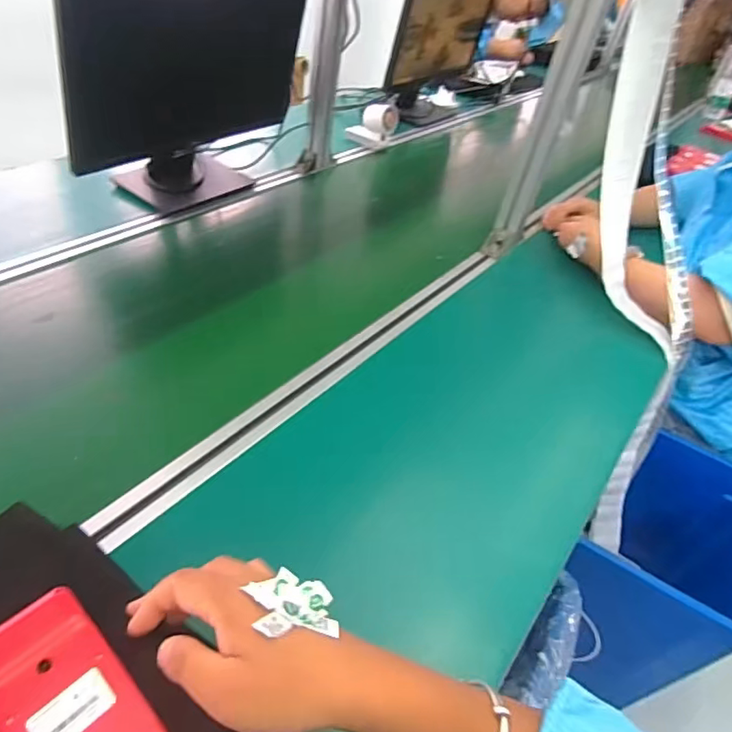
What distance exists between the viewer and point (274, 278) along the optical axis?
112.4 cm

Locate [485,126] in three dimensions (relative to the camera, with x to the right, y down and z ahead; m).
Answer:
(0.370, -0.773, 1.744)

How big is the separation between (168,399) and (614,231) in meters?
0.738

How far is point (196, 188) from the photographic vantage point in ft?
3.274

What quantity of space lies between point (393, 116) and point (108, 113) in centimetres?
68.0

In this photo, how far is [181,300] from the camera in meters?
0.865

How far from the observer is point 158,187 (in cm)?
93.9

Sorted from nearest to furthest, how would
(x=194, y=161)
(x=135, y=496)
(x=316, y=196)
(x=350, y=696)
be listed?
(x=350, y=696)
(x=135, y=496)
(x=194, y=161)
(x=316, y=196)

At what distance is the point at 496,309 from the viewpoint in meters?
0.809

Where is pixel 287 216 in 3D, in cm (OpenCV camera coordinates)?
(-17.3, -32.3, 112.8)

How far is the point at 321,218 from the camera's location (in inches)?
48.23

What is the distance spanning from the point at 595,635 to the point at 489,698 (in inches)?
24.50

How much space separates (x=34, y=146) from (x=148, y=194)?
933mm

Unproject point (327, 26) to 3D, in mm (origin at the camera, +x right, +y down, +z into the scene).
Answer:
(-77, -638, 987)

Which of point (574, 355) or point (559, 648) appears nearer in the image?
point (559, 648)

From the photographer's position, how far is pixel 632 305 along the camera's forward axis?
33.75 inches

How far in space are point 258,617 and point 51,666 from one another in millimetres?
128

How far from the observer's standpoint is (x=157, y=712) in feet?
0.966

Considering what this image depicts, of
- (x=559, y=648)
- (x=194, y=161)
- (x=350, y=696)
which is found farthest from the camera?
(x=194, y=161)

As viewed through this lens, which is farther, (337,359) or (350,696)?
(337,359)

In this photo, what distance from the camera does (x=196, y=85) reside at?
90.7 cm

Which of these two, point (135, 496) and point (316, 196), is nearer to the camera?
point (135, 496)

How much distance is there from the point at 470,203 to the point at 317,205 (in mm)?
721
